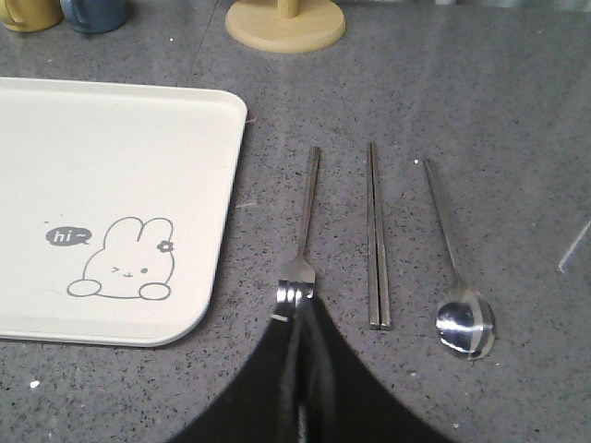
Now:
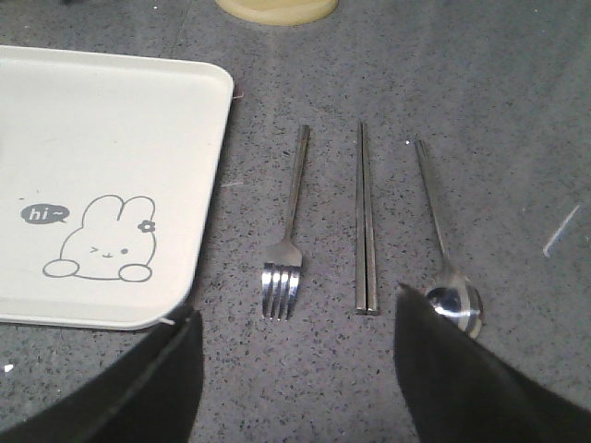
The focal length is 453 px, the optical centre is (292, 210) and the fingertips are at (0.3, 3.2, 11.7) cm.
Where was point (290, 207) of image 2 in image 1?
[303, 226]
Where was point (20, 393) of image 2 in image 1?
[46, 409]
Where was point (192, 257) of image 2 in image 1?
[209, 275]
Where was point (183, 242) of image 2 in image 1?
[200, 261]
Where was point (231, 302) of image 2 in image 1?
[247, 318]
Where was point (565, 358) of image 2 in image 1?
[579, 371]
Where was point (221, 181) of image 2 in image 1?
[236, 202]
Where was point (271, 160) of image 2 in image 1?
[283, 180]
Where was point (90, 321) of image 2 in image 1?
[112, 338]
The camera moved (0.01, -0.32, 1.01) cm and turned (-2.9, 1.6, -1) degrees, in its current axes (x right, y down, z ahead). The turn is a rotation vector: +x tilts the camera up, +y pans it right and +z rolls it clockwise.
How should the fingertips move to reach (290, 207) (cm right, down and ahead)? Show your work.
Match in image 1: (303, 226)
Lens distortion: small
With the camera's turn undone = (303, 226) rotated by (2.9, -1.6, 1) degrees = (290, 203)
Disparity in y = 203 - 207 = -4 px, too small to triangulate
Estimated depth ≈ 33.7 cm
Right of the camera = (x - centre x) · depth / focal length = (290 - 292) · 33.7 / 453 = -0.1 cm
Down from the camera = (y - centre y) · depth / focal length = (207 - 210) · 33.7 / 453 = -0.2 cm
Offset = (right, down, depth) - fingertips = (-0.1, -0.2, 33.7) - (0.3, 3.2, 11.7) = (-0.4, -3.4, 22.0) cm
Between the fingers? no
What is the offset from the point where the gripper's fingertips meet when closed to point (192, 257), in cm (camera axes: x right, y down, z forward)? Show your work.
Match in image 1: (209, 275)
Lens distortion: small
With the camera's turn undone = (209, 275) rotated by (2.9, -1.6, 1) degrees = (195, 250)
Disparity in y = 250 - 257 = -7 px, too small to triangulate
Estimated depth ≈ 29.8 cm
Right of the camera = (x - centre x) · depth / focal length = (192 - 292) · 29.8 / 453 = -6.6 cm
Down from the camera = (y - centre y) · depth / focal length = (257 - 210) · 29.8 / 453 = 3.1 cm
Offset = (right, down, depth) - fingertips = (-6.6, 3.1, 29.8) - (0.3, 3.2, 11.7) = (-6.9, -0.1, 18.1) cm
Between the fingers? no
